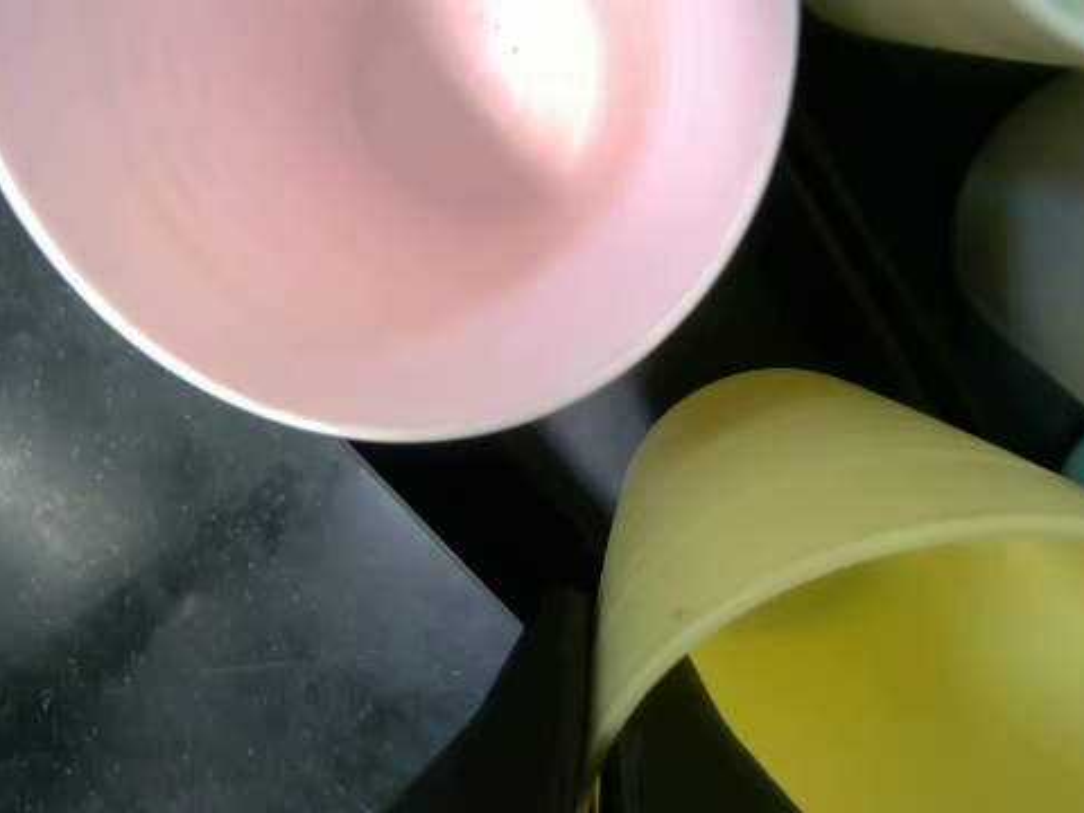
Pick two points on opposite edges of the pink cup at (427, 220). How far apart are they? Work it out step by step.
Physical size ≈ 6.8 cm
Opposite edges: (23, 220), (748, 220)
Size in pixels = 748 − 23 = 725 px
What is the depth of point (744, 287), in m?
0.162
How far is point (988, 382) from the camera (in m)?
0.171
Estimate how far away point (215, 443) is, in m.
0.168
